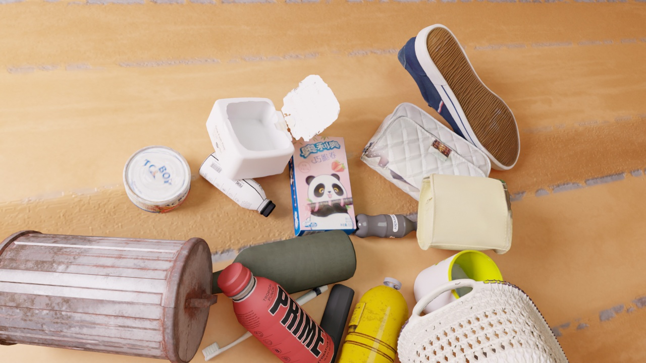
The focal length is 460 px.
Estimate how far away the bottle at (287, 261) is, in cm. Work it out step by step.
Edge pixels: (233, 262), (349, 238)
True size ≈ 15.7 cm
Size in pixels = √((349 - 233)² + (262 - 238)²) = 118 px
Distance from the camera = focal length × true size / size in pixels = 460 × 15.7 / 118 = 61.2 cm
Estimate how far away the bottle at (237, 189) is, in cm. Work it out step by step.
Edge pixels: (204, 161), (272, 212)
True size ≈ 12.0 cm
Size in pixels = √((272 - 204)² + (212 - 161)²) = 85 px
Distance from the camera = focal length × true size / size in pixels = 460 × 12.0 / 85 = 64.9 cm
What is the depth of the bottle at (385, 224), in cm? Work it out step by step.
Edge pixels: (356, 225), (416, 225)
True size ≈ 9.1 cm
Size in pixels = 416 - 356 = 60 px
Distance from the camera = focal length × true size / size in pixels = 460 × 9.1 / 60 = 69.8 cm
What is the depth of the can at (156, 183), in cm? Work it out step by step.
Edge pixels: (122, 179), (191, 179)
True size ≈ 9.2 cm
Size in pixels = 191 - 122 = 69 px
Distance from the camera = focal length × true size / size in pixels = 460 × 9.2 / 69 = 61.3 cm
